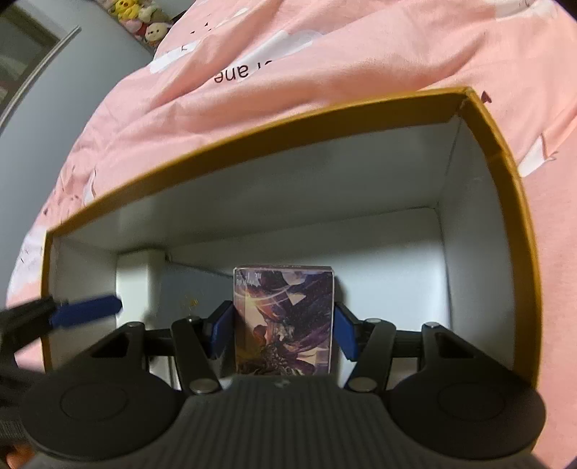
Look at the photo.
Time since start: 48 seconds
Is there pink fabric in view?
Yes, there is.

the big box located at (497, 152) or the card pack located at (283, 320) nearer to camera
the big box

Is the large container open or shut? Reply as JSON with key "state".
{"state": "open"}

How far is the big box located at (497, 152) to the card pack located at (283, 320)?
11.2 cm

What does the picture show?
A black gripper reaches into an open box or drawer with a white interior, around a small dark patterned box, with pink fabric behind.

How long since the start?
It has been 48 seconds since the start.

